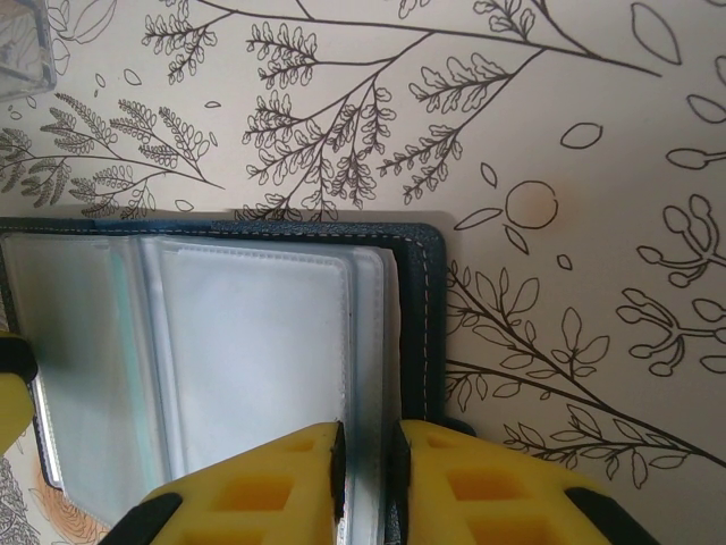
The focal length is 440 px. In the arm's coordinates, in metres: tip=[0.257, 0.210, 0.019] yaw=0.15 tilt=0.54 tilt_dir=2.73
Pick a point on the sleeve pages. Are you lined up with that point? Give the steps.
Sleeve pages: pixel (365, 341)
Going straight down, the gripper lands at: (372, 441)
Error right in the picture ≈ -0.001 m
Error up in the picture ≈ 0.022 m
Picture right, in the arm's axes = (cos(yaw), sin(yaw)) = (cos(0.15), sin(0.15)) = (0.989, 0.149)
Picture up, in the arm's axes = (-sin(yaw), cos(yaw)) = (-0.149, 0.989)
Move = error right × picture right + error up × picture up = -0.001 × (0.989, 0.149) + 0.022 × (-0.149, 0.989) = (-0.004, 0.022) m
Goal = tip + move = (0.257, 0.210) + (-0.004, 0.022) = (0.253, 0.232) m
Distance to move = √((-0.004)² + 0.022²) = 0.022 m
Lined up (within 0.02 m)? 0.022 ≥ 0.02, so no
